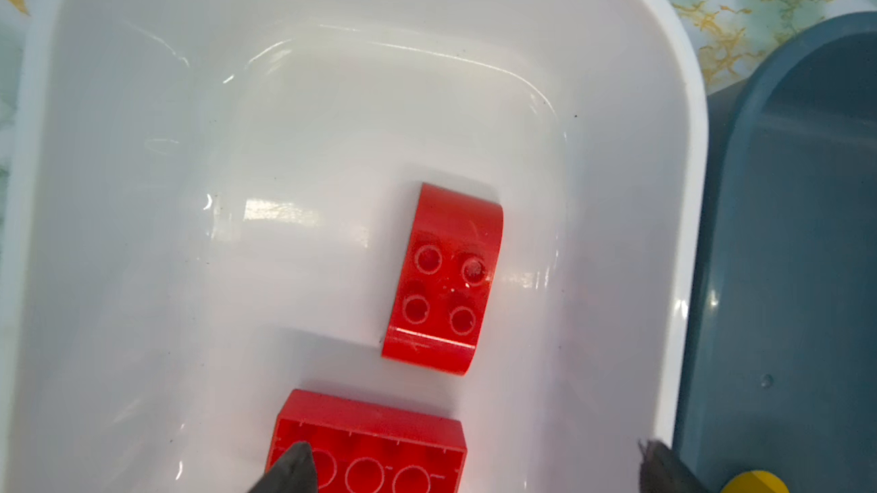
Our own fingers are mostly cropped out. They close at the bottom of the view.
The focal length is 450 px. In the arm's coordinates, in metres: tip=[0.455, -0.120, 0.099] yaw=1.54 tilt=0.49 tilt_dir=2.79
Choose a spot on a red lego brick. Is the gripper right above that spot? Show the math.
Red lego brick: pixel (390, 456)
Spot straight below the gripper: (438, 358)
Error right in the picture ~ -0.017 m
Error up in the picture ~ -0.030 m
Picture right, in the arm's axes = (cos(yaw), sin(yaw)) = (cos(1.54), sin(1.54)) = (0.031, 1.000)
Picture up, in the arm's axes = (-sin(yaw), cos(yaw)) = (-1.000, 0.031)
Move = error right * picture right + error up * picture up = -0.017 * (0.031, 1.000) + (-0.030) * (-1.000, 0.031) = (0.029, -0.018) m
Target = tip + move = (0.455, -0.120) + (0.029, -0.018) = (0.484, -0.138) m
Length of the move = sqrt(0.029**2 + (-0.018)**2) = 0.034 m
Lined up (within 0.02 m)? 0.034 >= 0.02, so no
